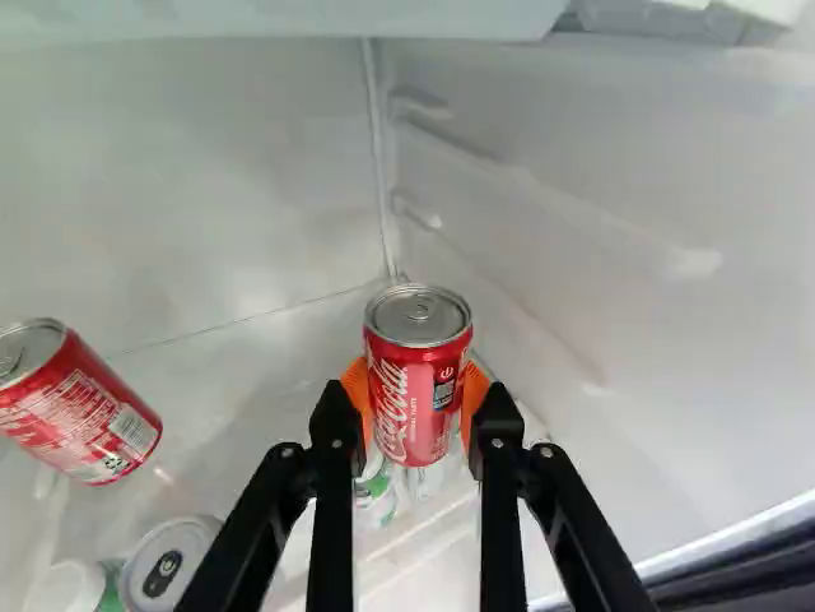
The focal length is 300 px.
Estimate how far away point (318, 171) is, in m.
0.29
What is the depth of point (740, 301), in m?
0.11
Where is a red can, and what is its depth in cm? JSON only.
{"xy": [417, 324], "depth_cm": 14.3}
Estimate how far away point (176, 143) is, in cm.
23.6
